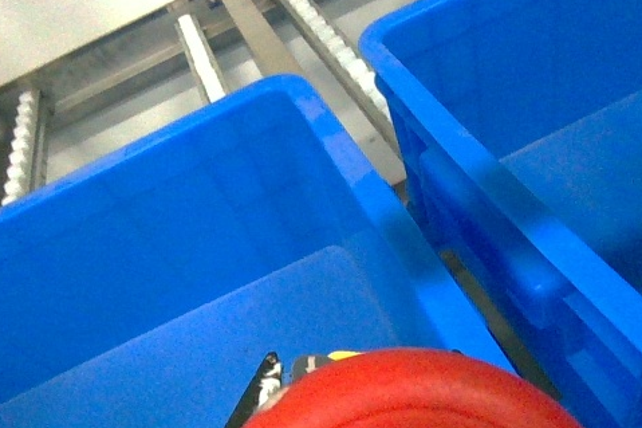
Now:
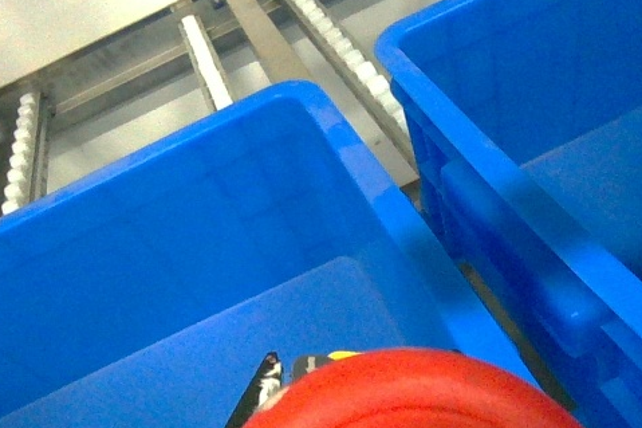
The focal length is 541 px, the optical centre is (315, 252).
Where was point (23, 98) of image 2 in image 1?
[22, 97]
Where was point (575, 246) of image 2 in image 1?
[540, 226]
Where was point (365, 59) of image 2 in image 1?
[356, 56]
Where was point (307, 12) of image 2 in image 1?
[300, 11]
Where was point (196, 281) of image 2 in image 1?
[191, 269]
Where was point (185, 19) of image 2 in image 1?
[181, 18]
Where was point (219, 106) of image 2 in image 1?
[212, 100]
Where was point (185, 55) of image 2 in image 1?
[181, 54]
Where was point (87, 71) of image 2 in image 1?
[85, 70]
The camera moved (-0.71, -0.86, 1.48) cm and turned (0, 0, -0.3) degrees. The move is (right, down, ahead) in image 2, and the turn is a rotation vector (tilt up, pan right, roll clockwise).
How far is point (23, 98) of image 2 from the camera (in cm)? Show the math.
Same point in image 1: (22, 97)
Lens distortion: small
Corrected for the turn = (22, 97) rotated by (0, 0, 0.3) degrees = (23, 95)
Disparity in y = 95 − 98 = -3 px, too small to triangulate
Depth by eye ≈ 88.7 cm
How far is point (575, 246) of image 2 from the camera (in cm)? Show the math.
Same point in image 1: (540, 226)
Lens distortion: small
Corrected for the turn = (540, 226) rotated by (0, 0, 0.3) degrees = (540, 227)
Disparity in x = 540 − 575 = -35 px
Pixels from centre = 540 − 315 = 225 px
Depth = (focal length × move right − pixels from centre × move ahead) / disparity = (541 × (-0.71) − 225 × 1.48) / (-35) = (-384.11 − 333) / (-35) = -717.11 / (-35) = 20.5 cm
